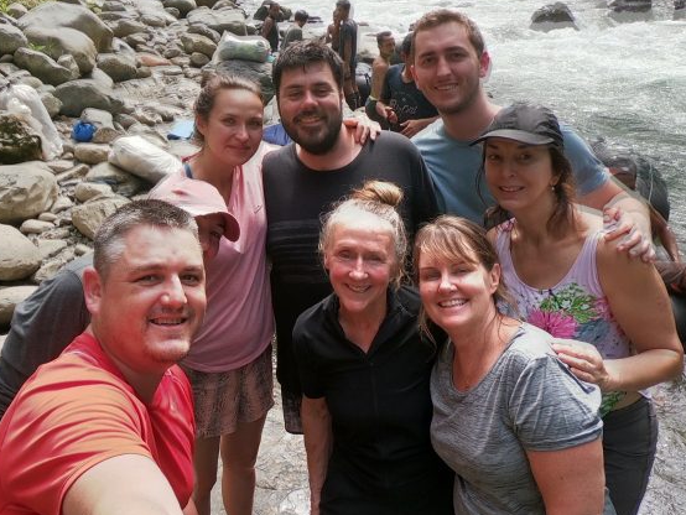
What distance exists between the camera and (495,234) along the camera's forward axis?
203 cm

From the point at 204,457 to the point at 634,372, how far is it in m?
1.66

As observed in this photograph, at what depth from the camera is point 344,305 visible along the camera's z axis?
181 centimetres

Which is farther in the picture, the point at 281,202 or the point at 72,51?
the point at 72,51

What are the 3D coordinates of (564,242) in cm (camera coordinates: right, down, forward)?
(66, -6, 184)

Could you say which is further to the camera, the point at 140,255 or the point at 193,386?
the point at 193,386

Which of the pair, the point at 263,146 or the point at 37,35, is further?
the point at 37,35

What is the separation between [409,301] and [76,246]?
3539 millimetres

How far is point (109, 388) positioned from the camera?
1.30 meters

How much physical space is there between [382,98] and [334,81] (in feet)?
10.5

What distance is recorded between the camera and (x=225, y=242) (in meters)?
2.11

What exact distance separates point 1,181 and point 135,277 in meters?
4.12

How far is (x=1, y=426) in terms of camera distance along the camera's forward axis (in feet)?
3.99

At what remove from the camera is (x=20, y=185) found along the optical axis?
15.5 feet

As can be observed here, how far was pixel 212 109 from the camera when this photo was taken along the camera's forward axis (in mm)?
2078

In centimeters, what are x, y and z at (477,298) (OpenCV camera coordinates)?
(35, 10, 163)

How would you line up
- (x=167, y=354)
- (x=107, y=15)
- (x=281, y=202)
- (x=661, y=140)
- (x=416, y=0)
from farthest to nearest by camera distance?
(x=416, y=0) > (x=107, y=15) > (x=661, y=140) > (x=281, y=202) > (x=167, y=354)

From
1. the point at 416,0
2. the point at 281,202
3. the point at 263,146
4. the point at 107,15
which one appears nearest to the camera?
the point at 281,202

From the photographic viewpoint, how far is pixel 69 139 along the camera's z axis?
22.0ft

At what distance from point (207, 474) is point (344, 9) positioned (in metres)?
6.38

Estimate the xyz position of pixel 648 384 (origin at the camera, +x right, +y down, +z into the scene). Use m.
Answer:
(0.85, 0.34, 1.77)

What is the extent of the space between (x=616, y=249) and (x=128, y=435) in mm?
1345

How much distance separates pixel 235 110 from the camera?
2063 millimetres
